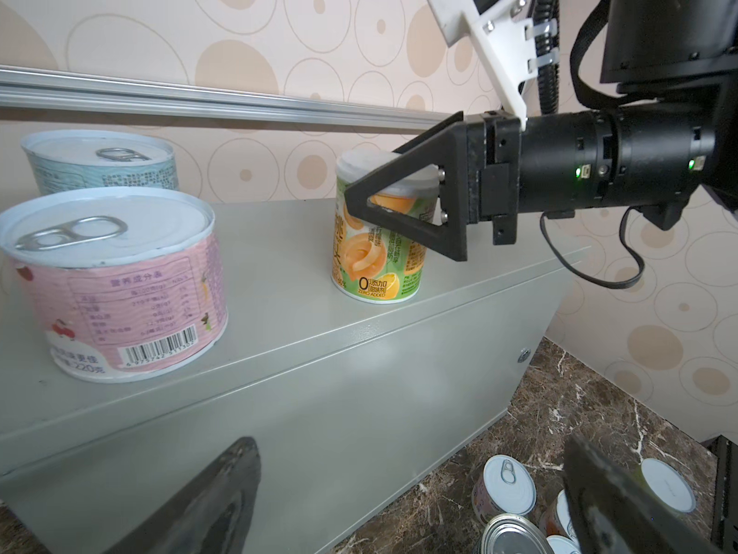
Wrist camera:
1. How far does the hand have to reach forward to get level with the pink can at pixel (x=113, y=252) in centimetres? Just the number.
5.6
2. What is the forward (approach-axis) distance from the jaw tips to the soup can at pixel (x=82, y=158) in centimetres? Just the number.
13.8
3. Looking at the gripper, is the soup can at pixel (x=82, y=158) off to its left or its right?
left
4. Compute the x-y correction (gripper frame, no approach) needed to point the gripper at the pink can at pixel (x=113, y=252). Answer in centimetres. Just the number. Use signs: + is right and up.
-12.0, 4.0
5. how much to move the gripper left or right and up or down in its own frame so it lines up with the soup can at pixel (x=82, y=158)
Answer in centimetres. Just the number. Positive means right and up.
-19.7, 6.4
